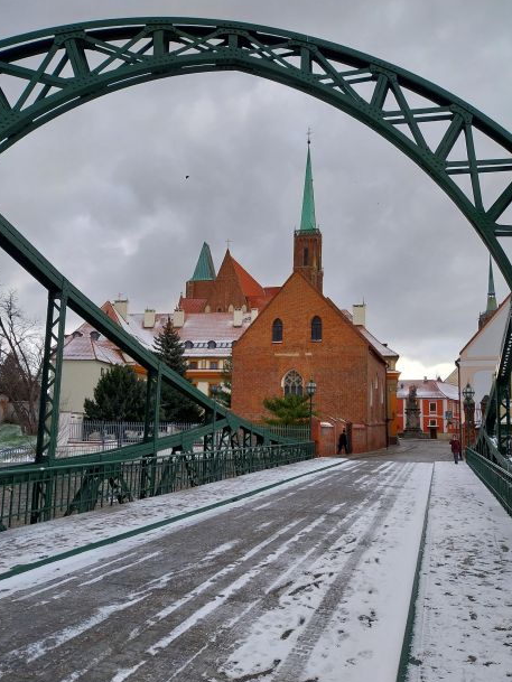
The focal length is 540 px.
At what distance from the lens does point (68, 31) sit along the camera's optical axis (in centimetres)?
695

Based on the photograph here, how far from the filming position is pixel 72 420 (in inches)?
1488

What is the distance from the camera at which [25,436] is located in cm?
3754

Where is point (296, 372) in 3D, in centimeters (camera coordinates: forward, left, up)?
(4300, -318, -250)

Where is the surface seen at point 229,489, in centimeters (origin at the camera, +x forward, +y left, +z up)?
(1383, 69, -381)

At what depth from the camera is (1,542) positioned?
23.9 feet

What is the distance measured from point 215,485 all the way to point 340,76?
36.0ft

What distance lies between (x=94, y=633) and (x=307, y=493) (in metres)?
9.95

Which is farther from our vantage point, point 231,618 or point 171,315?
point 171,315

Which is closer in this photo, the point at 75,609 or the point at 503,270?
the point at 75,609

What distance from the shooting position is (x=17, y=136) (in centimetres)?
664

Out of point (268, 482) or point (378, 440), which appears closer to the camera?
point (268, 482)

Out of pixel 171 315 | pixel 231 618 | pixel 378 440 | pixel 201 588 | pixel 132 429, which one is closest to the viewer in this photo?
pixel 231 618

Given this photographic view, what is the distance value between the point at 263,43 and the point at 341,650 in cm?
744

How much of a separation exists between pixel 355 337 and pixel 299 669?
39.1 m

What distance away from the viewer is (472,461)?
23.2 metres

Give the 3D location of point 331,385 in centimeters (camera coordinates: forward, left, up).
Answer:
(4195, -578, -347)

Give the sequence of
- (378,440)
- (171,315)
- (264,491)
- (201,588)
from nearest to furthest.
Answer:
(201,588) → (264,491) → (378,440) → (171,315)

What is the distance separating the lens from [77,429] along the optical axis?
104ft

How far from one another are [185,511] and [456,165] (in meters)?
7.58

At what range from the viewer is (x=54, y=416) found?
963cm

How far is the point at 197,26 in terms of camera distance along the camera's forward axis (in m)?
7.41

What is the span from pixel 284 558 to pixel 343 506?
16.4ft
